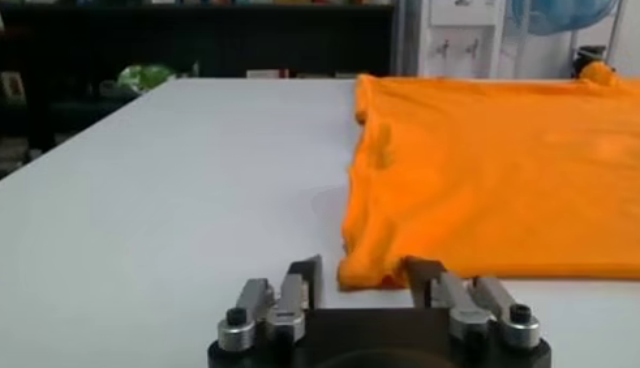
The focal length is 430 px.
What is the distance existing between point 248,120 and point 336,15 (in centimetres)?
142.7

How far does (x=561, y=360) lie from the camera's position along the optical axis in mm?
177

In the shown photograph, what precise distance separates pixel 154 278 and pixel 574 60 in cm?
206.6

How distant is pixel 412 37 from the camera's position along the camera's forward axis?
1531mm

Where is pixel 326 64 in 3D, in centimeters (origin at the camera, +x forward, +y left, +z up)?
(184.6, -3.1, 51.9)

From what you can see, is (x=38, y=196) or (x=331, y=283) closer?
(x=331, y=283)

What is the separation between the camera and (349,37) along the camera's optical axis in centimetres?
179.0

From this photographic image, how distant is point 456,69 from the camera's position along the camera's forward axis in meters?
1.536

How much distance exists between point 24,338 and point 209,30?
5.911 feet

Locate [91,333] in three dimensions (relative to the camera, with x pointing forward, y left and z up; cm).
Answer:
(20.3, 10.4, -6.8)

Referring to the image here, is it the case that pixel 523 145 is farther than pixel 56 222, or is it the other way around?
pixel 523 145

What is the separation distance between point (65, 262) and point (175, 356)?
0.108 m

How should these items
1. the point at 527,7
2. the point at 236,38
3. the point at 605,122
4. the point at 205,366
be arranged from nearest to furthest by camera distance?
1. the point at 205,366
2. the point at 605,122
3. the point at 527,7
4. the point at 236,38

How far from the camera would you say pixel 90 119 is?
2.003 m

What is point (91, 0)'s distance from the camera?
165.7 centimetres

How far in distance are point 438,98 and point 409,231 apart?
0.318 metres

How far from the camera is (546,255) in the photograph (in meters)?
0.236

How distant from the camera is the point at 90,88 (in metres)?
1.814

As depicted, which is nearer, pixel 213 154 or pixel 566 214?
pixel 566 214

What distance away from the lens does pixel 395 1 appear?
153.0 cm

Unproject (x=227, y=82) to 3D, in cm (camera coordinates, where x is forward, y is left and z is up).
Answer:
(63.7, 13.6, 15.0)

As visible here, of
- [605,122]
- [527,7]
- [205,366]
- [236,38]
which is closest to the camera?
[205,366]

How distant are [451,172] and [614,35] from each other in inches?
62.23
